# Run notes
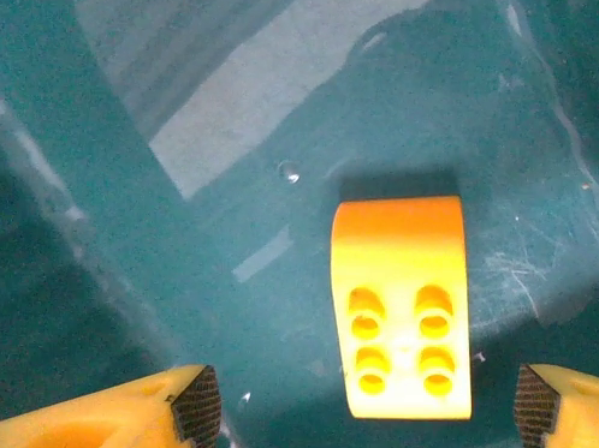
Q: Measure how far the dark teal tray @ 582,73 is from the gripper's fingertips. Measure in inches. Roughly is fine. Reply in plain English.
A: I'd put it at 3 inches.
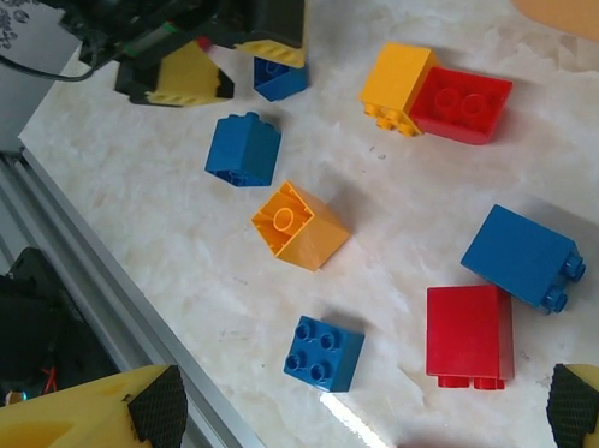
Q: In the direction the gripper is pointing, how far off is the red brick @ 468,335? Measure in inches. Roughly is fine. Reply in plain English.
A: Still 3 inches.
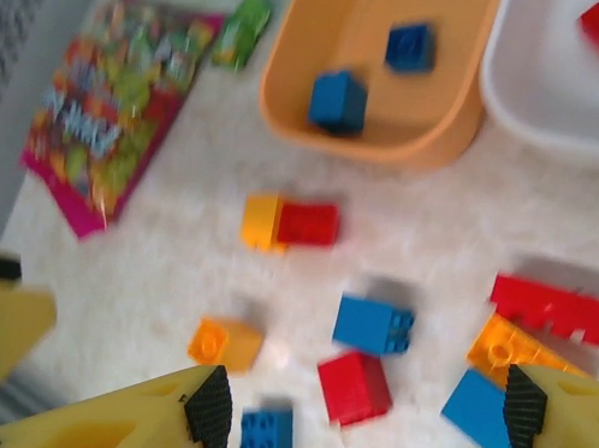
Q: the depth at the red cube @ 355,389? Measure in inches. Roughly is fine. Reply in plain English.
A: About 12 inches.
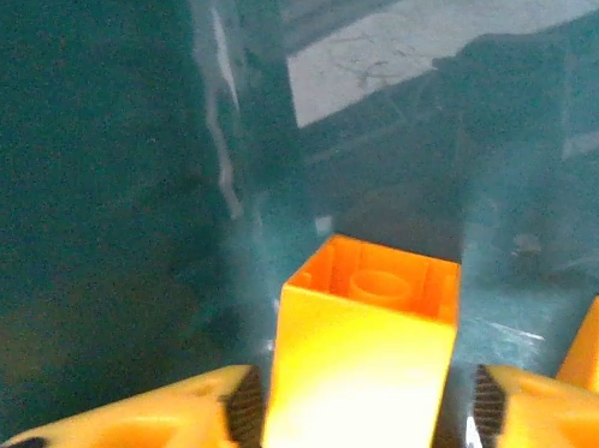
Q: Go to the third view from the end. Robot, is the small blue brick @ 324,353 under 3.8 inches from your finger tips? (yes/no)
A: no
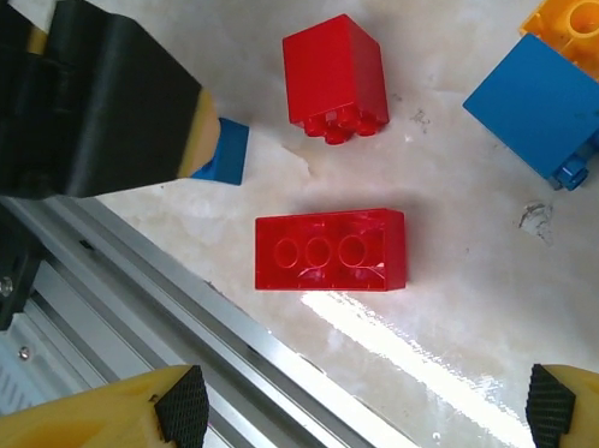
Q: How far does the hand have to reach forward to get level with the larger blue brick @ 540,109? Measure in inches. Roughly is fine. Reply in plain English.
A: About 3 inches.
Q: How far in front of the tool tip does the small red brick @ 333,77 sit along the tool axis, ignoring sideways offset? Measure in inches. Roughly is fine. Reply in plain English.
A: Something like 5 inches.
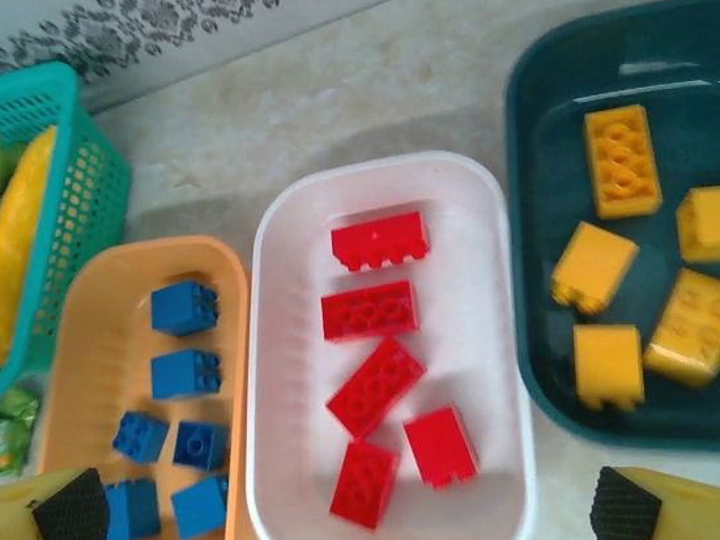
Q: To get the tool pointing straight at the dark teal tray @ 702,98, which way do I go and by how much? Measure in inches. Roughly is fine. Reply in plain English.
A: 9 inches to the right and 2 inches up, then it's aligned.
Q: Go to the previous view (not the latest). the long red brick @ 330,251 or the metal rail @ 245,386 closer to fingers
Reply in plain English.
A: closer: the long red brick
